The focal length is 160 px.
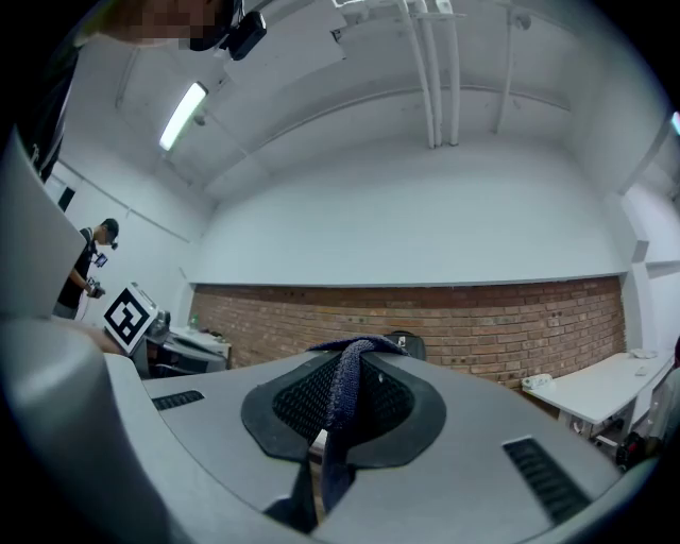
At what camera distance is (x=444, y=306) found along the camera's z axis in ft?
3.012

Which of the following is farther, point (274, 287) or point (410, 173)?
point (274, 287)

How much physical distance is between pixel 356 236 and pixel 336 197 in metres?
0.508

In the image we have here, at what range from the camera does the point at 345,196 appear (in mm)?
1352

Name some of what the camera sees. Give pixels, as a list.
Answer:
- dark blue cloth [343,391]

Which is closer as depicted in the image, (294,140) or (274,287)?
(274,287)

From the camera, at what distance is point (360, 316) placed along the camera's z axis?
1096 millimetres

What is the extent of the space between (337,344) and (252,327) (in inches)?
66.66

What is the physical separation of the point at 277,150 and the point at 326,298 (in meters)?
2.038

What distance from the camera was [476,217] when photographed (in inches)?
34.75

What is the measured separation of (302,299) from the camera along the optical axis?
131.8 cm

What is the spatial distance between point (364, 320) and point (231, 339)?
1524 millimetres

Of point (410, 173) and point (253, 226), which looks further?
point (253, 226)

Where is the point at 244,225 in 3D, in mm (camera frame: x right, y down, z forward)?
(-1345, -597, 1867)

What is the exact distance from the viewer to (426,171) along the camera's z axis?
1142mm

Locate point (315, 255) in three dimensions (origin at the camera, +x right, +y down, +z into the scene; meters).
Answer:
(-0.252, -0.122, 1.246)

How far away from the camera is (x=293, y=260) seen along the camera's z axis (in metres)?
1.311

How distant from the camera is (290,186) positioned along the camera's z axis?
1.756m
